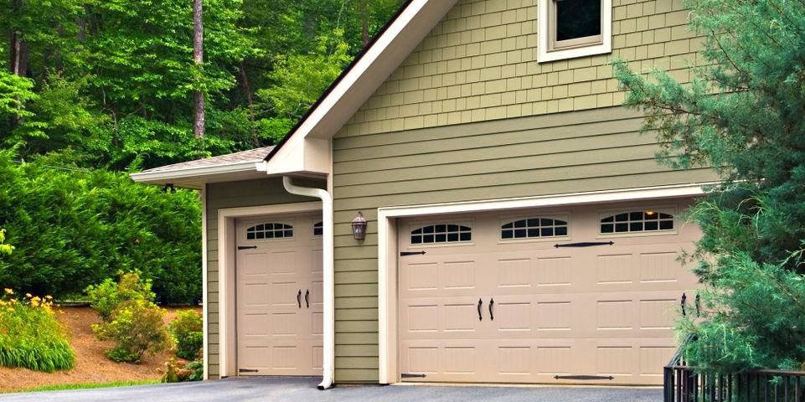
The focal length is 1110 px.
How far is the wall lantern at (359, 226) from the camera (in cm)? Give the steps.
Edges: (359, 211), (359, 240)
Physical span ≈ 33.4 cm
Span in pixels = 240 − 211 = 29 px
Distance = focal length × physical span ÷ span in pixels = 1110 × 33.4 ÷ 29 = 1278.4 cm
